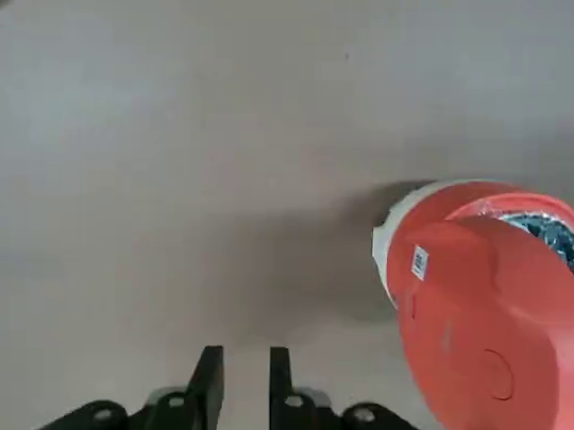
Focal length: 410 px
Prompt: By what amount is the surface at (268, 319) deeper than the surface at (172, 400)? Use inches.
Response: Around 17.8 inches deeper.

Prompt: please estimate depth for the surface at (161, 32)
Use inches.
Response: Maybe 18.3 inches.

Prompt: How much distance separates the camera from the surface at (16, 284)? Use inches.
Response: 20.3 inches, roughly.

Prompt: Say which is more distant from the camera: the surface at (428, 248) or the surface at (116, 124).
Response: The surface at (116, 124) is farther.

Prompt: Can you tell how far the surface at (453, 384) is from the camera? Use inches.
Response: 12.0 inches or so.

